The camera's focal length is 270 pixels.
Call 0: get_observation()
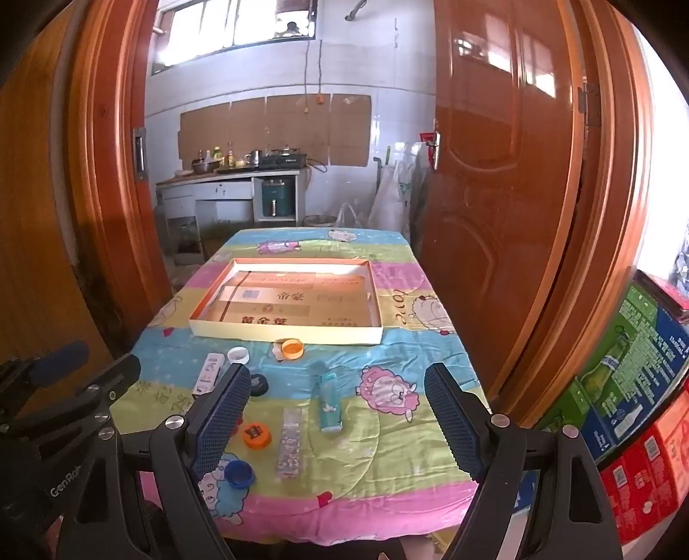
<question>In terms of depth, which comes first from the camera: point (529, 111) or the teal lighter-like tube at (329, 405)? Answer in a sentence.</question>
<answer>Between point (529, 111) and the teal lighter-like tube at (329, 405), the lens is nearest to the teal lighter-like tube at (329, 405).</answer>
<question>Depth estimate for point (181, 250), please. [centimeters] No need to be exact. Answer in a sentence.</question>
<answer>Point (181, 250) is at a depth of 205 centimetres.</answer>
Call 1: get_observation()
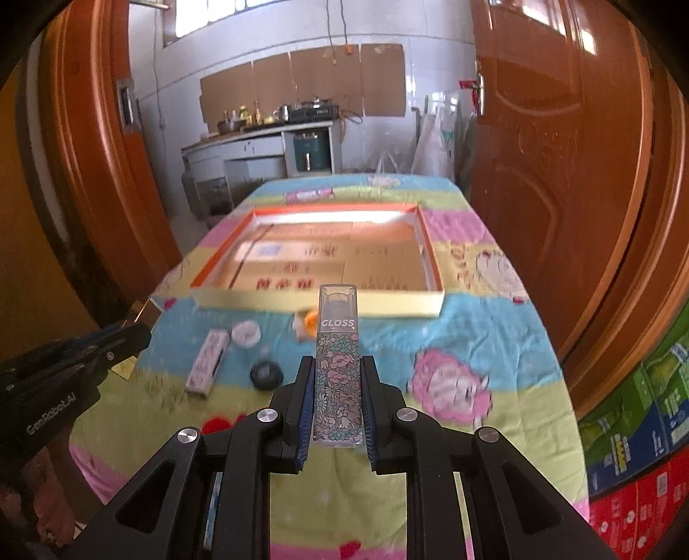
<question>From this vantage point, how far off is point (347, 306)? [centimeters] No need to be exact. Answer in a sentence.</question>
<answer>Looking through the camera, point (347, 306) is about 13 centimetres away.</answer>
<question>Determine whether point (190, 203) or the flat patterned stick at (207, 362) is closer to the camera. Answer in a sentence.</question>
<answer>Looking at point (190, 203) and the flat patterned stick at (207, 362), what sits nearer the lens is the flat patterned stick at (207, 362).</answer>
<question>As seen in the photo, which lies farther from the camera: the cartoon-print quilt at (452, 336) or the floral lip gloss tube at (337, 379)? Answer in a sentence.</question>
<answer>Of the pair the cartoon-print quilt at (452, 336) and the floral lip gloss tube at (337, 379), the one farther out is the cartoon-print quilt.</answer>
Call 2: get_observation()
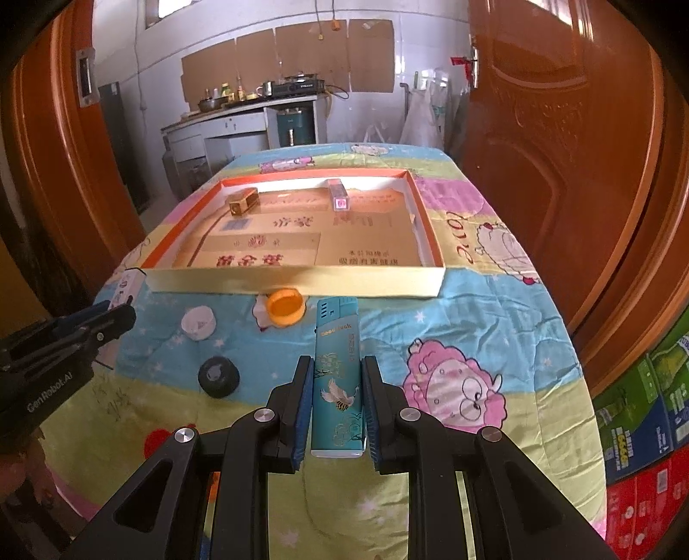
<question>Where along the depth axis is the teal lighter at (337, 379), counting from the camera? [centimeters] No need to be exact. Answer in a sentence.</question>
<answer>Along the camera's viewing axis, the teal lighter at (337, 379) is 11 centimetres out.</answer>
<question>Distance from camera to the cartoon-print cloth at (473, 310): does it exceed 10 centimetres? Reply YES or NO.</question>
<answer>YES</answer>
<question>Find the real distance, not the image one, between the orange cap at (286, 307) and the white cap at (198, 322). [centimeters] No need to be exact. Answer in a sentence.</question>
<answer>Going straight from the orange cap at (286, 307) to the white cap at (198, 322) covers 8 centimetres.</answer>
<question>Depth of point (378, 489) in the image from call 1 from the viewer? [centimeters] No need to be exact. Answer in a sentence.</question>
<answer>Point (378, 489) in the image from call 1 lies at roughly 15 centimetres from the camera.</answer>
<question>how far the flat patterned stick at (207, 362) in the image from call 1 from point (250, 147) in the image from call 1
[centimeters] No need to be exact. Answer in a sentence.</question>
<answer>The segment joining the flat patterned stick at (207, 362) in the image from call 1 and point (250, 147) in the image from call 1 has a length of 180 centimetres.</answer>
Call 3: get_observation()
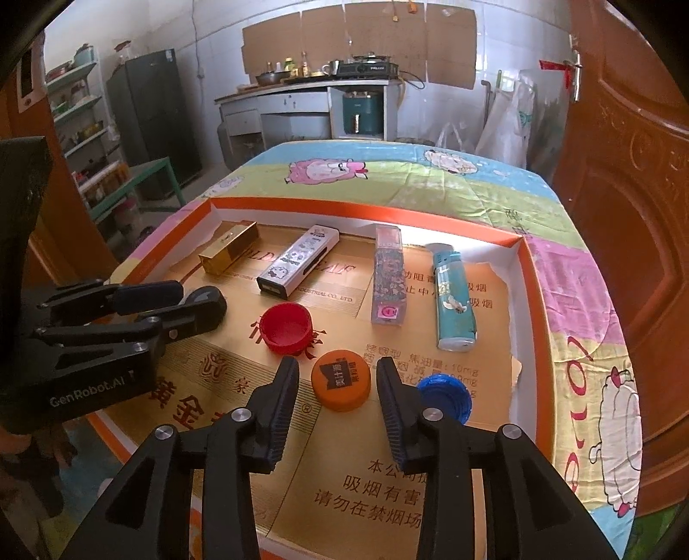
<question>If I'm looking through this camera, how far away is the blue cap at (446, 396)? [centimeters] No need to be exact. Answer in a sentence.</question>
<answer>The scene depth at the blue cap at (446, 396) is 12 centimetres.</answer>
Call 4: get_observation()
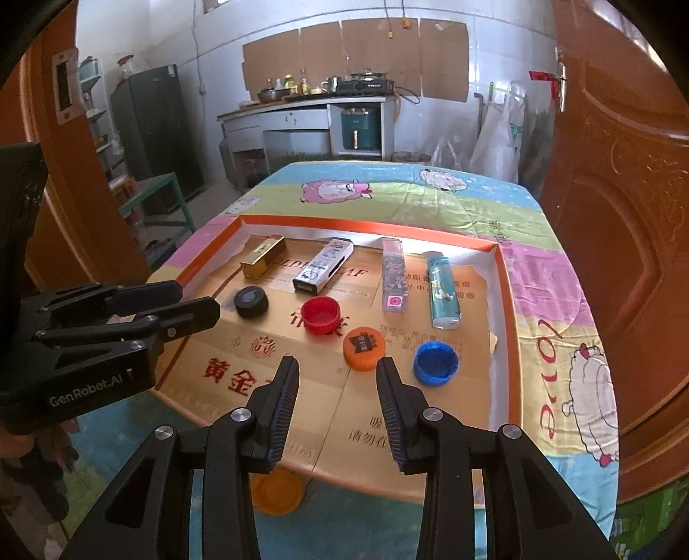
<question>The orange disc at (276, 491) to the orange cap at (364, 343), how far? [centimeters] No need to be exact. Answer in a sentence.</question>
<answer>Measured point to point, the orange disc at (276, 491) and the orange cap at (364, 343) are 11 centimetres apart.</answer>
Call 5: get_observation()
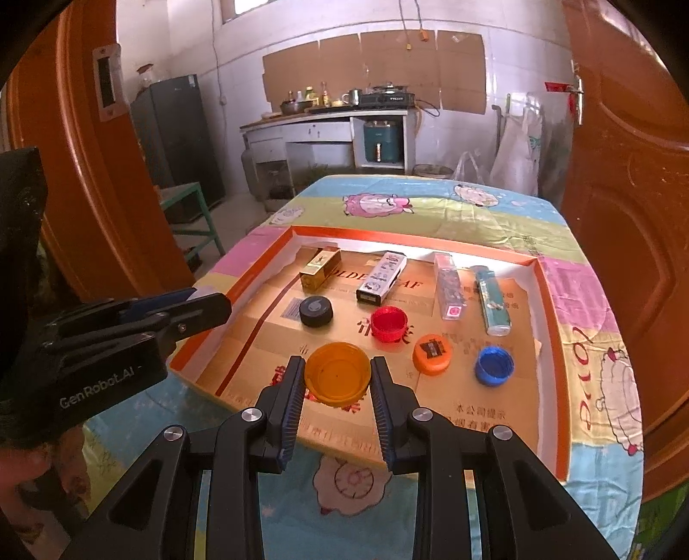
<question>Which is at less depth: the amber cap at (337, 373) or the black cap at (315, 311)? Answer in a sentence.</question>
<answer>Checking the amber cap at (337, 373) against the black cap at (315, 311), the one with less depth is the amber cap.</answer>
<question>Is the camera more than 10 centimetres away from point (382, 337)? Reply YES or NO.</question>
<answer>YES</answer>
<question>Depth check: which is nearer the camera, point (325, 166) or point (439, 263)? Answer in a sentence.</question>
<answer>Weighing point (325, 166) against point (439, 263) for camera distance, the nearer is point (439, 263).</answer>
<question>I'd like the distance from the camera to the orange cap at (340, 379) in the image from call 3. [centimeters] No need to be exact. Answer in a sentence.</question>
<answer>The orange cap at (340, 379) in the image from call 3 has a depth from the camera of 12 centimetres.</answer>
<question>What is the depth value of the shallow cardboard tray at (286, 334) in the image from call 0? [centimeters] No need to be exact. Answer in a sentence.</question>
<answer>The z-distance from the camera to the shallow cardboard tray at (286, 334) in the image from call 0 is 38 centimetres.</answer>
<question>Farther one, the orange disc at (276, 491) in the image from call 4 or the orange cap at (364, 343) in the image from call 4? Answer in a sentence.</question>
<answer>Out of the orange disc at (276, 491) in the image from call 4 and the orange cap at (364, 343) in the image from call 4, the one further from the camera is the orange cap.</answer>
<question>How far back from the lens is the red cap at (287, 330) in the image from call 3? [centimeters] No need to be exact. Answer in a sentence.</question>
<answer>Measured from the camera, the red cap at (287, 330) in the image from call 3 is 15 centimetres away.</answer>
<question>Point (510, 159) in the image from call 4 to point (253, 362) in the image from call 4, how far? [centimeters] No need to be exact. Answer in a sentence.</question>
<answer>A straight line from point (510, 159) in the image from call 4 to point (253, 362) in the image from call 4 would be 136 centimetres long.</answer>
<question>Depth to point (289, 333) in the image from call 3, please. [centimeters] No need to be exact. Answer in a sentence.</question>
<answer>The distance between the camera and point (289, 333) in the image from call 3 comes out to 15 centimetres.</answer>
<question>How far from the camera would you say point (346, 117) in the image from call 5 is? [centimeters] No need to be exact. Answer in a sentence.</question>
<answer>Seen from the camera, point (346, 117) in the image from call 5 lies at a depth of 137 centimetres.</answer>
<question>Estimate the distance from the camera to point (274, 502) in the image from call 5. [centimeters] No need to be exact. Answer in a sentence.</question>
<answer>Judging by eye, point (274, 502) in the image from call 5 is 13 centimetres from the camera.</answer>
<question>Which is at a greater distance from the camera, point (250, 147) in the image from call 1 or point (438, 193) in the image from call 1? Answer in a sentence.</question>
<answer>As for point (250, 147) in the image from call 1 and point (438, 193) in the image from call 1, the farther away is point (250, 147) in the image from call 1.</answer>
